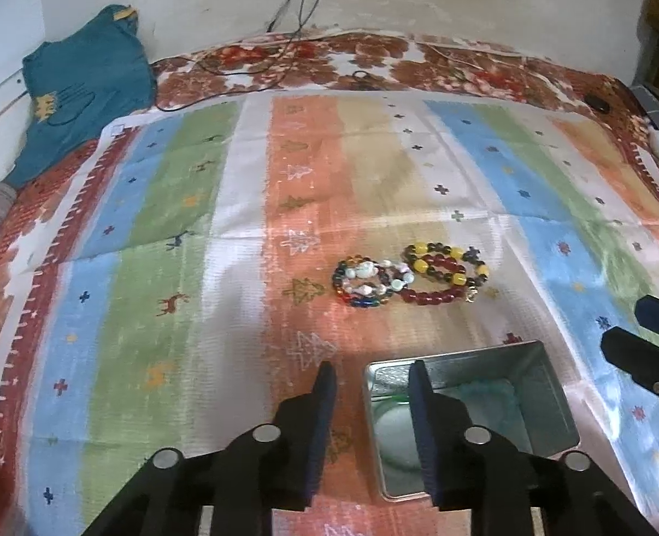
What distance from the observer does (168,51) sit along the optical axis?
2.596 ft

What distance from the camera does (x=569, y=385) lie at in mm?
235

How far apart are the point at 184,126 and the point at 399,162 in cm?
41.4

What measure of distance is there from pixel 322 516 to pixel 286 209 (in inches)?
12.89

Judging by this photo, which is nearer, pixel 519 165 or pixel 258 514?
pixel 258 514

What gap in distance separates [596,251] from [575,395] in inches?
9.61

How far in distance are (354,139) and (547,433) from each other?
0.477 meters

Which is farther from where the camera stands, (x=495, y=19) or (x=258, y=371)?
(x=495, y=19)

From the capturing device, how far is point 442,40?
31.30 inches

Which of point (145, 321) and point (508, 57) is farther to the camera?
point (508, 57)

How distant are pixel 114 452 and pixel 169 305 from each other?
15.6 centimetres

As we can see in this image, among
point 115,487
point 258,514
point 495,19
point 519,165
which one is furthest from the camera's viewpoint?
point 495,19

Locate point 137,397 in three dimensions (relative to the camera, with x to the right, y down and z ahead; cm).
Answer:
(-17.6, 11.0, 24.9)

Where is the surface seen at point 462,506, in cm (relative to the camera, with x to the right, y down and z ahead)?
(2.7, 5.1, 5.4)

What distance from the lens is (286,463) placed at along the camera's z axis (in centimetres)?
6.2

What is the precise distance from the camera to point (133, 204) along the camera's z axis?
0.426 m

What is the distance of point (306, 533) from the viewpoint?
180 mm

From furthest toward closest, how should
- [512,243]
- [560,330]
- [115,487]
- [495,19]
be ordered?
[495,19] > [512,243] > [560,330] > [115,487]

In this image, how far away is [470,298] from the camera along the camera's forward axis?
0.318m

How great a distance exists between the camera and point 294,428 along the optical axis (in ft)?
0.245

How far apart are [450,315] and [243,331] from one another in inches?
7.75

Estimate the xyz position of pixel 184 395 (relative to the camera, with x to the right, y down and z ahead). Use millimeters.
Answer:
(-126, 105, 252)

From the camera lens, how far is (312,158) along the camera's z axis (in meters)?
0.475
